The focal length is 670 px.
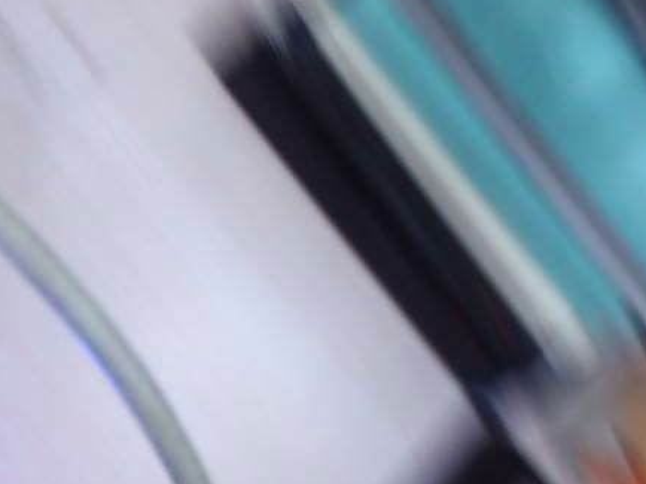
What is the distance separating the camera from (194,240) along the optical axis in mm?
370

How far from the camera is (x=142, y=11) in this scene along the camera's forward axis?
0.382 metres

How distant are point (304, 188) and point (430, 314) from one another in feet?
0.351

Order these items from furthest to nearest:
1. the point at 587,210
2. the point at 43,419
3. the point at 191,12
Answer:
the point at 191,12
the point at 587,210
the point at 43,419

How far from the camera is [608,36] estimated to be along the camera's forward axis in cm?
39.2

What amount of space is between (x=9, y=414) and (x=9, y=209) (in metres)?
0.097

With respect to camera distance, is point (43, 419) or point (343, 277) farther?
point (343, 277)

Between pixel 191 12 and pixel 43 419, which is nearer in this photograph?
pixel 43 419

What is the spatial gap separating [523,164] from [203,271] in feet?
0.588

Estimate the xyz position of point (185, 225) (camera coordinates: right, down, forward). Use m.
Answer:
(-0.075, -0.009, 0.369)

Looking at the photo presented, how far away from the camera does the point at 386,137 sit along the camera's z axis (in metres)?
0.376

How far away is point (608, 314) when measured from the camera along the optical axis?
380 mm

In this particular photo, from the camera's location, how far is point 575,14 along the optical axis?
0.384 meters

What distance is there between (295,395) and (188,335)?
0.228 ft

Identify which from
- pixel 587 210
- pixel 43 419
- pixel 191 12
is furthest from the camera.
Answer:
pixel 191 12

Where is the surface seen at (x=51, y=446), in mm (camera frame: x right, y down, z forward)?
(-128, 96, 322)

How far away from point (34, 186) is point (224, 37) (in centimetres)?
13.9

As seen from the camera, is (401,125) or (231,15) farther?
(231,15)

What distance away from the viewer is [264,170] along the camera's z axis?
1.297ft

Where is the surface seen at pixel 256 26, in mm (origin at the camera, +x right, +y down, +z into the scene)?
(-35, -115, 363)

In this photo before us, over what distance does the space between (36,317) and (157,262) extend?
0.209 ft

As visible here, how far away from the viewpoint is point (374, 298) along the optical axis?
41.1 centimetres

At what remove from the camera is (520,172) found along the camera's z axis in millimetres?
351
